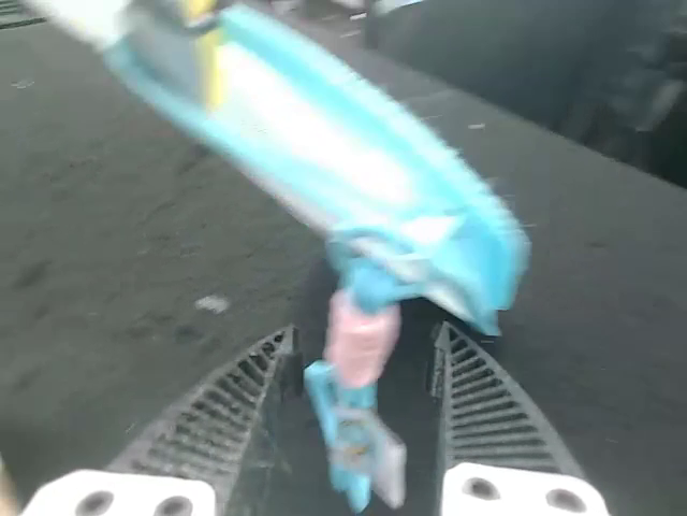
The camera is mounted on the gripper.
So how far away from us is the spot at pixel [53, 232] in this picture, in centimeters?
30.0

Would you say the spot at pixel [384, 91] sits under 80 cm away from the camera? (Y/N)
Y

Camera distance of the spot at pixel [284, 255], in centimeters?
30.1

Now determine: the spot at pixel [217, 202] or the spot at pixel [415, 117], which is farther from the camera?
spot at pixel [415, 117]

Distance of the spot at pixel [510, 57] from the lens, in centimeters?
62.2

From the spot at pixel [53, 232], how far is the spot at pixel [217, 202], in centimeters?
10.0

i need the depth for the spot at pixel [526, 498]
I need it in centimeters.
7.7

